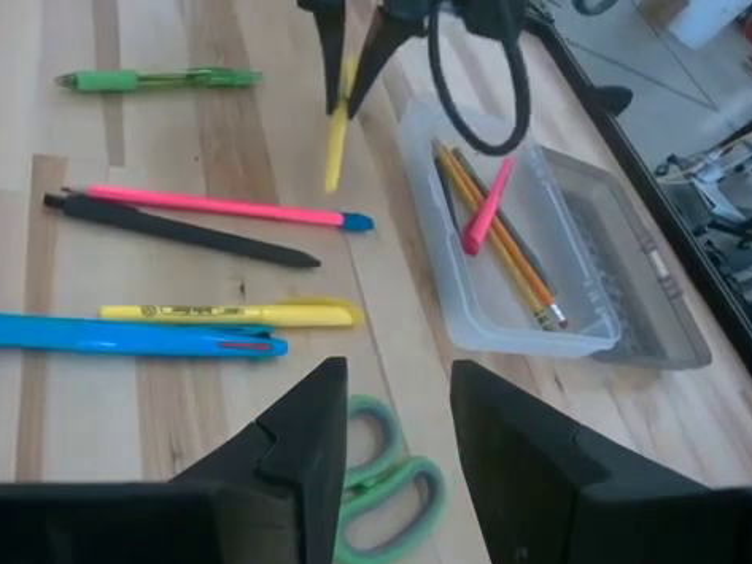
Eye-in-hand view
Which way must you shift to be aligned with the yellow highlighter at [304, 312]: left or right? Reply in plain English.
Pretty sure it's left.
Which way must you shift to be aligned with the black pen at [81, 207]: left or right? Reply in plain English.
Pretty sure it's left.
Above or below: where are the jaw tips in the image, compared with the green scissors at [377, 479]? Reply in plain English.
In the image, the jaw tips are above the green scissors at [377, 479].
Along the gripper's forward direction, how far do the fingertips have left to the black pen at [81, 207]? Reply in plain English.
15.2 cm or so.
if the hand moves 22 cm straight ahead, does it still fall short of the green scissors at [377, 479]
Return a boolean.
false
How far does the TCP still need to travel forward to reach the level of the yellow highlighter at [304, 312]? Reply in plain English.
Something like 16.0 cm.
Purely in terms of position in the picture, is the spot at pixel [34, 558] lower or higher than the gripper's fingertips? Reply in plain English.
In the picture, the spot at pixel [34, 558] appears lower than the gripper's fingertips.
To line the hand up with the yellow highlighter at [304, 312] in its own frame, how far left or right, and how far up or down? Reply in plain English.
Shift 3.7 cm left and 5.3 cm down.
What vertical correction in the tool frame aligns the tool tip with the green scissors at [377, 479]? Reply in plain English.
Should be 12.0 cm down.
